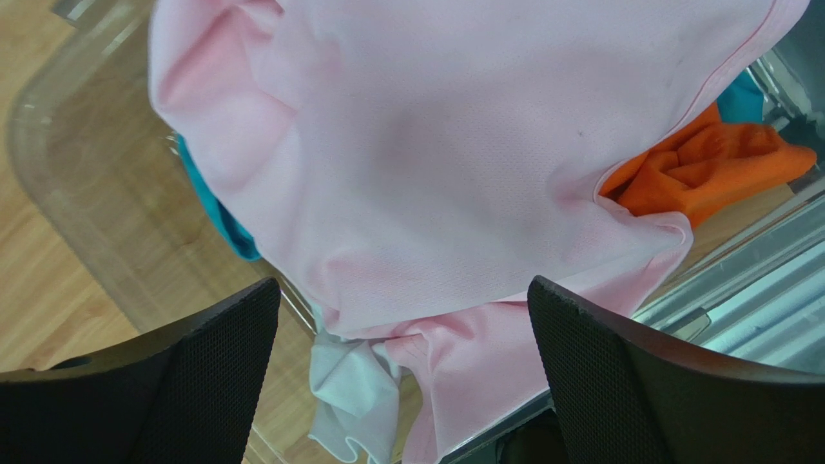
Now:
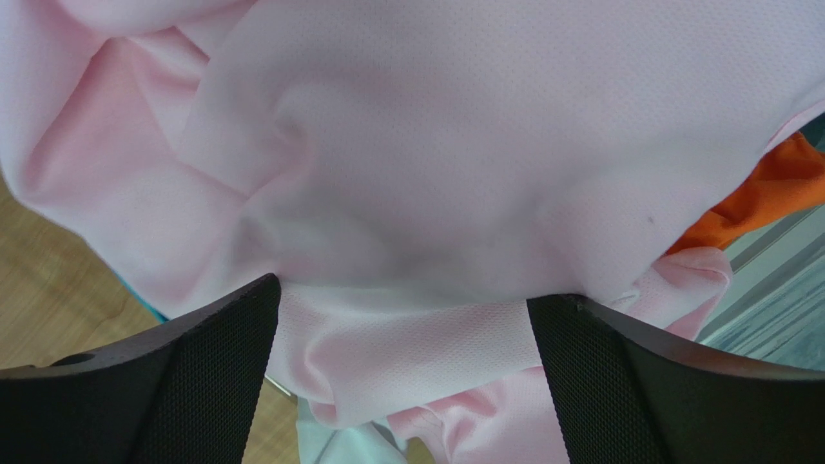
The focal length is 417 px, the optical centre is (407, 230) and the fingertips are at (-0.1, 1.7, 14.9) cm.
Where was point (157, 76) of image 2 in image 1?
[252, 33]
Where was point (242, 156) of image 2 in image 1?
[298, 83]
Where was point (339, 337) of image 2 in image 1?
[352, 256]
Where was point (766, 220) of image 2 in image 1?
[723, 186]
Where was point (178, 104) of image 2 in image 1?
[261, 49]
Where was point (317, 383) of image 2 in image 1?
[327, 283]
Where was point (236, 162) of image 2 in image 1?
[293, 87]
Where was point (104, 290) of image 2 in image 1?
[187, 219]
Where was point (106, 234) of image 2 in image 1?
[200, 139]
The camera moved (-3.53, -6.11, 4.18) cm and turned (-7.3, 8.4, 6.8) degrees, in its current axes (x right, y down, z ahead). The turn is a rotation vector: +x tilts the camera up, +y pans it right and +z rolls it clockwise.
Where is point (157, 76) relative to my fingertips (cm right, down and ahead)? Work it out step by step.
Match in image 1: (252, 33)
Lens distortion: small
With the camera's turn undone = (252, 33) rotated by (7.3, -8.4, -6.8) degrees = (133, -28)
Disparity in y = -28 - 76 = -104 px
Pixels from centre = -28 - 230 = -258 px
Depth = (focal length * move down - pixels from centre * move ahead) / disparity = (417 * (-6.11) - (-258) * 4.18) / (-104) = (-2547.87 - (-1078.44)) / (-104) = -1469.43 / (-104) = 14.1 cm
Right of the camera: about -8.6 cm
Down from the camera: about -5.3 cm
From the fingertips = (right, down, depth) - fingertips = (-8.6, -5.3, 14.1) - (-0.1, 1.7, 14.9) = (-8.5, -7.0, -0.8) cm
Between the fingers? no
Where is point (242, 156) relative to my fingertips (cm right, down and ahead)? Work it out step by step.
Match in image 1: (298, 83)
Lens distortion: small
With the camera's turn undone = (298, 83) rotated by (7.3, -8.4, -6.8) degrees = (199, 29)
Disparity in y = 29 - 156 = -127 px
Pixels from centre = 29 - 230 = -201 px
Depth = (focal length * move down - pixels from centre * move ahead) / disparity = (417 * (-6.11) - (-201) * 4.18) / (-127) = (-2547.87 - (-840.18)) / (-127) = -1707.69 / (-127) = 13.4 cm
Right of the camera = (x - centre x) * depth / focal length = (242 - 407) * 13.4 / 417 = -5.3 cm
Down from the camera = (y - centre y) * depth / focal length = (156 - 230) * 13.4 / 417 = -2.4 cm
From the fingertips = (right, down, depth) - fingertips = (-5.3, -2.4, 13.4) - (-0.1, 1.7, 14.9) = (-5.2, -4.1, -1.5) cm
Between the fingers? no
